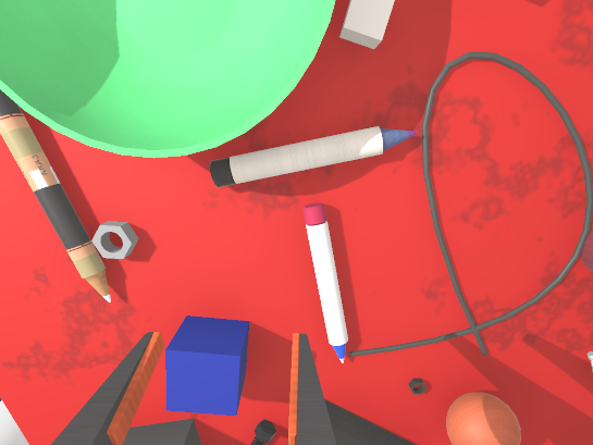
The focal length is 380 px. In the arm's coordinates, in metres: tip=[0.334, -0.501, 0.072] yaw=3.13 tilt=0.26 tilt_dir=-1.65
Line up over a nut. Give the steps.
Nut: pixel (107, 244)
Spot straight below the gripper: (264, 234)
Error right in the image ≈ -0.090 m
Error up in the image ≈ -0.005 m
Image right, in the arm's axes = (cos(yaw), sin(yaw)) = (cos(3.13), sin(3.13)) = (-1.000, 0.012)
Image up, in the arm's axes = (-sin(yaw), cos(yaw)) = (-0.012, -1.000)
Move = error right * image right + error up * image up = -0.090 * (-1.000, 0.012) + (-0.005) * (-0.012, -1.000) = (0.090, 0.004) m
Target = tip + move = (0.334, -0.501) + (0.090, 0.004) = (0.424, -0.497) m
Distance to move = sqrt(0.090^2 + 0.004^2) = 0.090 m
Lined up before moving (within 0.02 m)? 0.090 >= 0.02, so no
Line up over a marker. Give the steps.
Marker: pixel (326, 276)
Spot straight below the gripper: (264, 234)
Error right in the image ≈ 0.037 m
Error up in the image ≈ -0.022 m
Image right, in the arm's axes = (cos(yaw), sin(yaw)) = (cos(3.13), sin(3.13)) = (-1.000, 0.012)
Image up, in the arm's axes = (-sin(yaw), cos(yaw)) = (-0.012, -1.000)
Move = error right * image right + error up * image up = 0.037 * (-1.000, 0.012) + (-0.022) * (-0.012, -1.000) = (-0.037, 0.022) m
Target = tip + move = (0.334, -0.501) + (-0.037, 0.022) = (0.297, -0.479) m
Distance to move = sqrt((-0.037)^2 + 0.022^2) = 0.043 m
Lined up before moving (within 0.02 m)? 0.043 >= 0.02, so no
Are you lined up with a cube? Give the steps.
Cube: pixel (207, 366)
Spot straight below the gripper: (264, 234)
Error right in the image ≈ -0.028 m
Error up in the image ≈ -0.063 m
Image right, in the arm's axes = (cos(yaw), sin(yaw)) = (cos(3.13), sin(3.13)) = (-1.000, 0.012)
Image up, in the arm's axes = (-sin(yaw), cos(yaw)) = (-0.012, -1.000)
Move = error right * image right + error up * image up = -0.028 * (-1.000, 0.012) + (-0.063) * (-0.012, -1.000) = (0.029, 0.063) m
Target = tip + move = (0.334, -0.501) + (0.029, 0.063) = (0.363, -0.438) m
Distance to move = sqrt(0.029^2 + 0.063^2) = 0.069 m
Lined up (within 0.02 m)? 0.069 >= 0.02, so no
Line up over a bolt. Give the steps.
Bolt: pixel (262, 435)
Spot straight below the gripper: (264, 234)
Error right in the image ≈ -0.002 m
Error up in the image ≈ -0.136 m
Image right, in the arm's axes = (cos(yaw), sin(yaw)) = (cos(3.13), sin(3.13)) = (-1.000, 0.012)
Image up, in the arm's axes = (-sin(yaw), cos(yaw)) = (-0.012, -1.000)
Move = error right * image right + error up * image up = -0.002 * (-1.000, 0.012) + (-0.136) * (-0.012, -1.000) = (0.004, 0.136) m
Target = tip + move = (0.334, -0.501) + (0.004, 0.136) = (0.338, -0.365) m
Distance to move = sqrt(0.004^2 + 0.136^2) = 0.136 m
Lined up before moving (within 0.02 m)? 0.136 >= 0.02, so no
